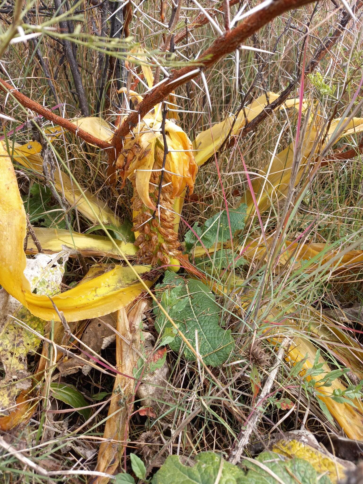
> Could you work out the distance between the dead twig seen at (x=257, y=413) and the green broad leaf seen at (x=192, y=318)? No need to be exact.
177 millimeters.
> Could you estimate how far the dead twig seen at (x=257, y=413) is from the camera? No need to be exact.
640 millimeters.
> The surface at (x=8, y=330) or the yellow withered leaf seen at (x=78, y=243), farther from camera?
The yellow withered leaf seen at (x=78, y=243).
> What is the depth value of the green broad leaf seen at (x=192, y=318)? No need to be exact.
741 millimeters.
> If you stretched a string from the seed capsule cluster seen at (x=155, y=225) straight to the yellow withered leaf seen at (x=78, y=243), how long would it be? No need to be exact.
144 millimeters.
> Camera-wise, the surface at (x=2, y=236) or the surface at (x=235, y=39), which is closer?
The surface at (x=235, y=39).
